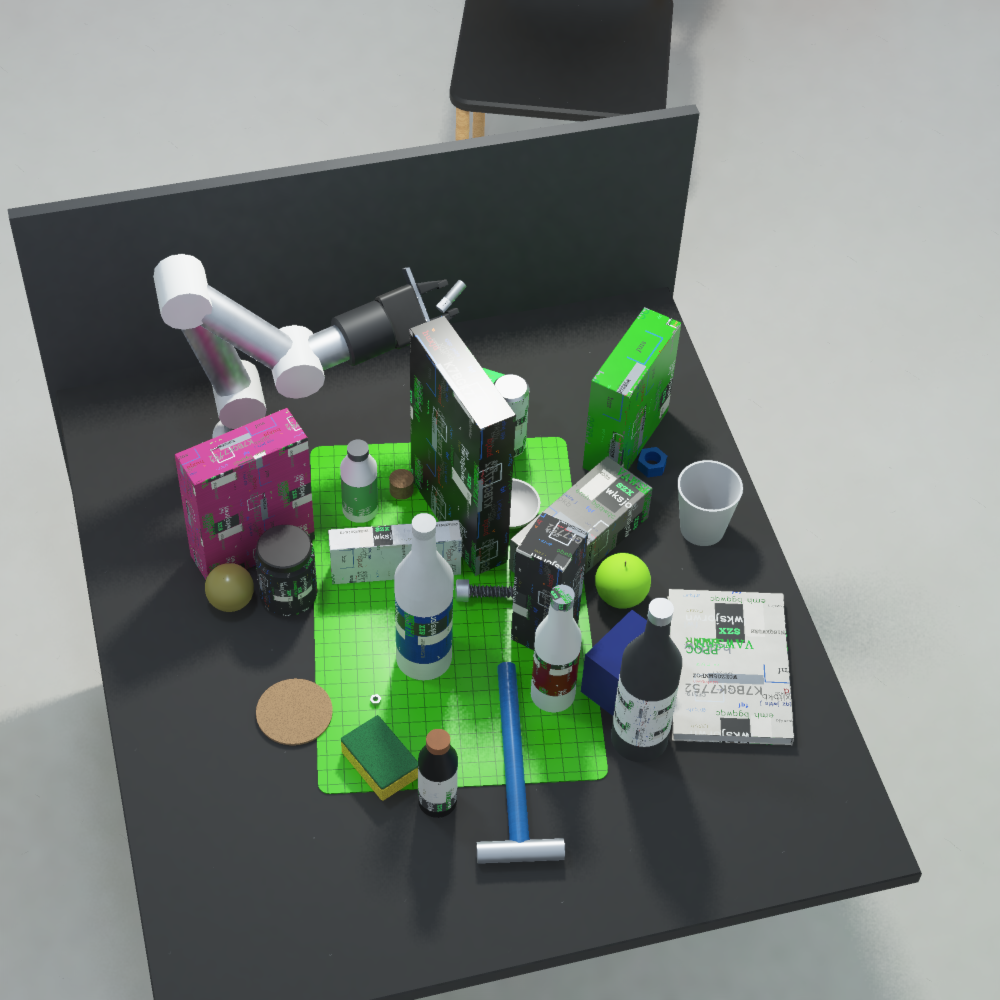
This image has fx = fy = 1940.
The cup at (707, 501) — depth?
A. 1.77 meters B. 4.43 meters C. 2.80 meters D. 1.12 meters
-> C. 2.80 meters
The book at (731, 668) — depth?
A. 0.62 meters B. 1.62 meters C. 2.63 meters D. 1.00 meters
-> C. 2.63 meters
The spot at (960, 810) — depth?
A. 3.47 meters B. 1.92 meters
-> A. 3.47 meters
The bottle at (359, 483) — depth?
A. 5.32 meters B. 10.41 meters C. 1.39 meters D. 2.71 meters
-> D. 2.71 meters
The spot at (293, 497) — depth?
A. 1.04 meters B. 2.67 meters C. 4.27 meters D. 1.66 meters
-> B. 2.67 meters
